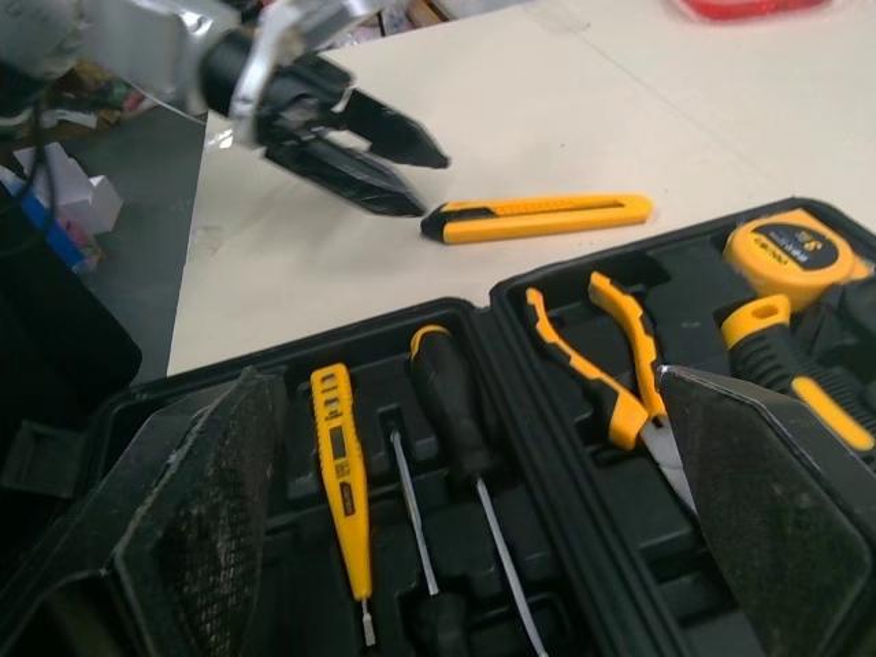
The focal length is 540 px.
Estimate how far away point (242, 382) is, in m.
0.086
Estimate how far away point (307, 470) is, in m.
0.224
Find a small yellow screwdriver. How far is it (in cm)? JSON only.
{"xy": [342, 464], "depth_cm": 21.9}
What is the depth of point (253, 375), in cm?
9.1
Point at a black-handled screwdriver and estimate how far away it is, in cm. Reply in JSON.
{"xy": [445, 383], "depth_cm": 23.3}
